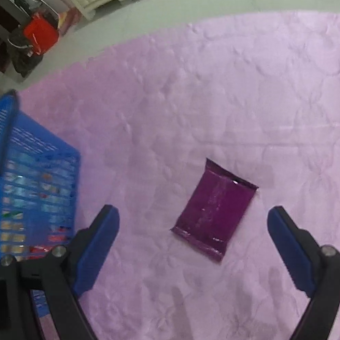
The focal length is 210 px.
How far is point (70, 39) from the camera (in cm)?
119.9
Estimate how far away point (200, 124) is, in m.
0.213
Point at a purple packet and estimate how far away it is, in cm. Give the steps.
Position in the image: (214, 209)
Endpoints: (189, 199), (239, 224)
Size in the image = √((239 − 189)² + (224 − 199)²) = 56 px
Physical size ≈ 5.0 cm
Distance = focal length × physical size / size in the image = 210 × 5.0 / 56 = 18.8 cm
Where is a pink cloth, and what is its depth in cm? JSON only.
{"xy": [294, 96], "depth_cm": 19.2}
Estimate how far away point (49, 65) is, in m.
1.193
